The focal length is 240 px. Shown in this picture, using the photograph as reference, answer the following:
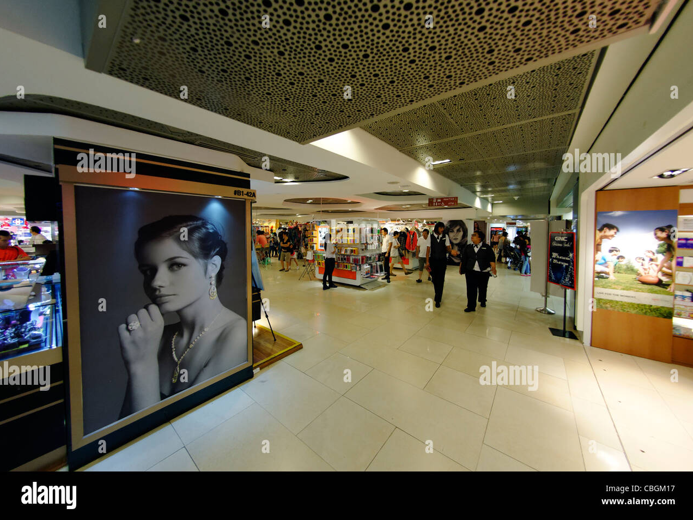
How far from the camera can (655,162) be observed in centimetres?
243

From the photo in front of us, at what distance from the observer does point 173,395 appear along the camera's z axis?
241cm

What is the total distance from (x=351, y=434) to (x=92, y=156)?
329cm

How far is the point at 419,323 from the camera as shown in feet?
15.5

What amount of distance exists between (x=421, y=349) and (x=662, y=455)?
7.48 ft

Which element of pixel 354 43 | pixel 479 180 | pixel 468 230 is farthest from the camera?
pixel 468 230

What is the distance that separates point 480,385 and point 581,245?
316 centimetres

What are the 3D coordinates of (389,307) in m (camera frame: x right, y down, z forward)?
(1.07, 1.16, 5.77)

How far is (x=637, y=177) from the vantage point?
3.00 m

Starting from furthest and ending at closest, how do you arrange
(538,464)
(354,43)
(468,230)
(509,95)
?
(468,230)
(509,95)
(538,464)
(354,43)

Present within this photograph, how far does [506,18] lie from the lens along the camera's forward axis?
103 centimetres

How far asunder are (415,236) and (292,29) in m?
9.60

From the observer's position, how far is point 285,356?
11.6 ft

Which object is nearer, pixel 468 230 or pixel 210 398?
pixel 210 398

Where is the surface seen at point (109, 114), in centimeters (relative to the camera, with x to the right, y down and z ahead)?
(-207, -127, 209)

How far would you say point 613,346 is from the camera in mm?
3688

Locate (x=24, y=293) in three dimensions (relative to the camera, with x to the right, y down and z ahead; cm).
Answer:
(-323, 34, 240)

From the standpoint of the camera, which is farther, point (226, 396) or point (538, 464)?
point (226, 396)

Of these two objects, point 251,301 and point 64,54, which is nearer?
point 64,54

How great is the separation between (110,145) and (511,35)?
10.2 feet

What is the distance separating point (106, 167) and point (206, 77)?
1.35 metres

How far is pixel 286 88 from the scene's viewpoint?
1.54 metres

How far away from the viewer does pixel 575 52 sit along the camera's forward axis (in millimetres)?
1232
